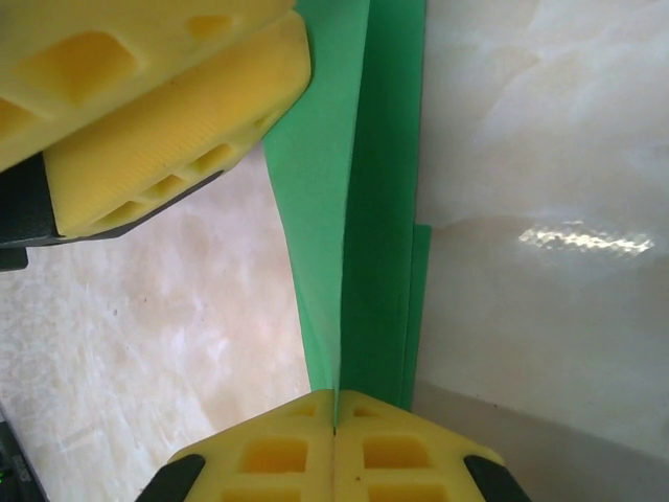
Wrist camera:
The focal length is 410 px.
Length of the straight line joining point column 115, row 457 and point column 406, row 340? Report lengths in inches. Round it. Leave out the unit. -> 8
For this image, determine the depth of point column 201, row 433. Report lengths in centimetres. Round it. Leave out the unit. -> 16
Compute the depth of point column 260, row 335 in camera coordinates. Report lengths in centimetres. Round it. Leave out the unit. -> 13
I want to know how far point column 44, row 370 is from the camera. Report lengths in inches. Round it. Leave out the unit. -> 12
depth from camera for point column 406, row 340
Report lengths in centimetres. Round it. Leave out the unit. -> 9
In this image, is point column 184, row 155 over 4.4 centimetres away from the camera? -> yes
